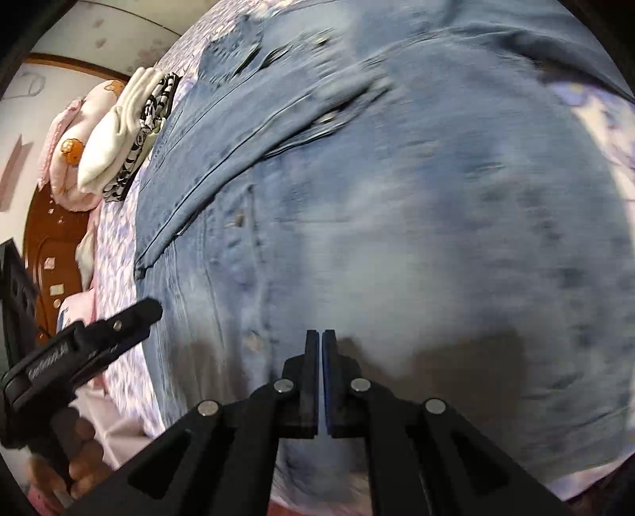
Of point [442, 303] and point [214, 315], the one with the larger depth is point [214, 315].
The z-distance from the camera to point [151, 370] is 0.299 m.
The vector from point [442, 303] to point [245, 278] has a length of 0.148 m.
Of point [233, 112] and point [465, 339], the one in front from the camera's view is point [465, 339].
